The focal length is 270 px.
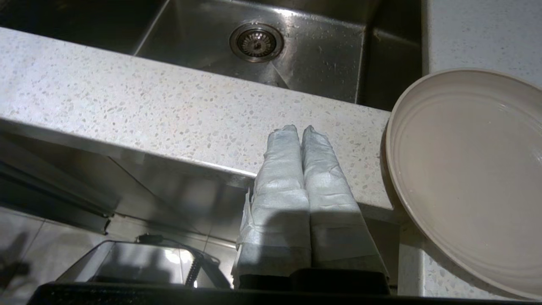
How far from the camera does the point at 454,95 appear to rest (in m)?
0.264

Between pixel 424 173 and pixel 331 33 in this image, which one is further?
pixel 331 33

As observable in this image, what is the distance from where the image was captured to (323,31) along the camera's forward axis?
0.626 metres

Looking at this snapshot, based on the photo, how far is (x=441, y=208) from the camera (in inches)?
8.87

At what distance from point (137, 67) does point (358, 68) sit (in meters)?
0.449

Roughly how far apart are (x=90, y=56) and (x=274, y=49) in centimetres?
39.9

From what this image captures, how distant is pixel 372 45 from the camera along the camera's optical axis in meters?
0.578

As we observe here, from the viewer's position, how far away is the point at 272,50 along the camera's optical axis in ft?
1.976

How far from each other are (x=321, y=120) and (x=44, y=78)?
273 millimetres

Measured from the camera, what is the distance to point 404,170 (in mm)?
232

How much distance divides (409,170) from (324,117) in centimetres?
8.7

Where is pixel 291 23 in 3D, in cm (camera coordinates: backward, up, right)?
(-64.0, 30.7, 4.5)

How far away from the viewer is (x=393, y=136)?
23.1 cm

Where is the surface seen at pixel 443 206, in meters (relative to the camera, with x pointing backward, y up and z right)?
(-0.226, -0.044, 0.143)

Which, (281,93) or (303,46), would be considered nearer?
(281,93)

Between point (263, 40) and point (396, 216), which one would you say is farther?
point (263, 40)

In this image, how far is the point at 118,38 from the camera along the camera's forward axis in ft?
1.732

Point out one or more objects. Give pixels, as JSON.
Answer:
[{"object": "cream plate", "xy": [469, 169]}]
